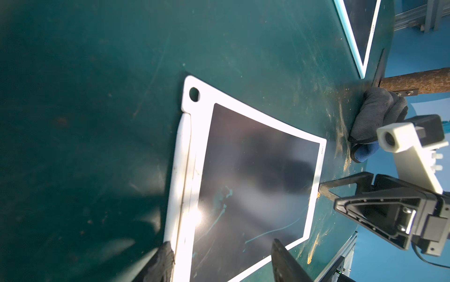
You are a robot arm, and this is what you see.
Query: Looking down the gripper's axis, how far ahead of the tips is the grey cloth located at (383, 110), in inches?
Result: 10.5
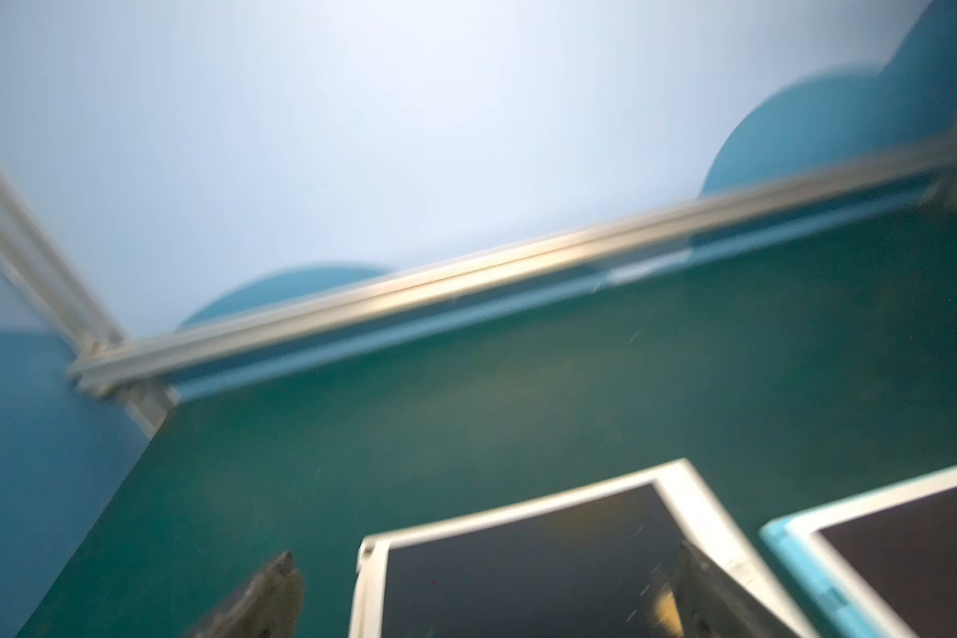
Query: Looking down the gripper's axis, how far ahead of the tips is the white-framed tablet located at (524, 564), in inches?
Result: 3.7
